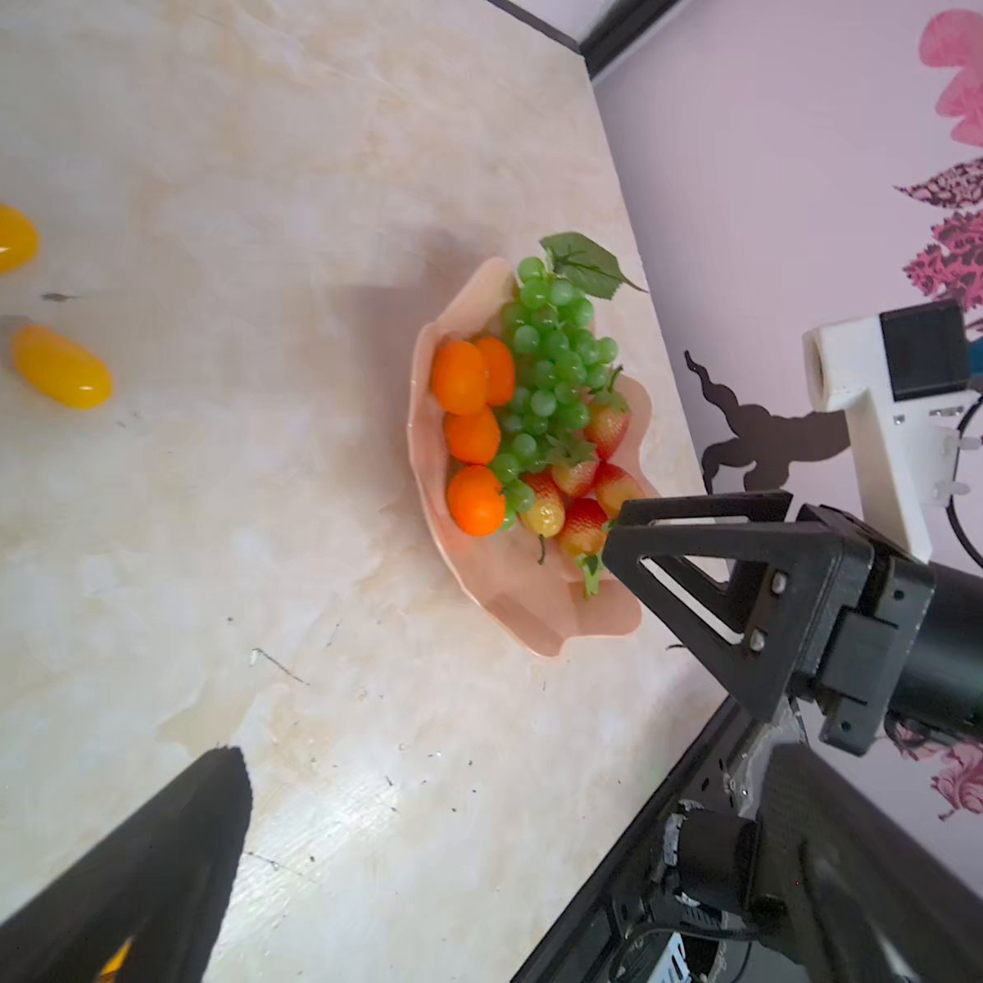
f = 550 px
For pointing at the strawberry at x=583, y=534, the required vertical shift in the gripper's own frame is down.
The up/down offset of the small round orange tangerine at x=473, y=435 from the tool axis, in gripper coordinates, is 5 centimeters down.
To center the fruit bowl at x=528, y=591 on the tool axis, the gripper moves 2 centimeters to the right and 15 centimeters down.
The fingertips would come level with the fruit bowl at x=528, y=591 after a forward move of 24 centimeters.
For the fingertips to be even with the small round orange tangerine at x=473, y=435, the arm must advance 26 centimeters.
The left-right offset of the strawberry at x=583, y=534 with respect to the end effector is 6 centimeters to the right.
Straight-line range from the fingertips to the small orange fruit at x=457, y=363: 26 centimeters.
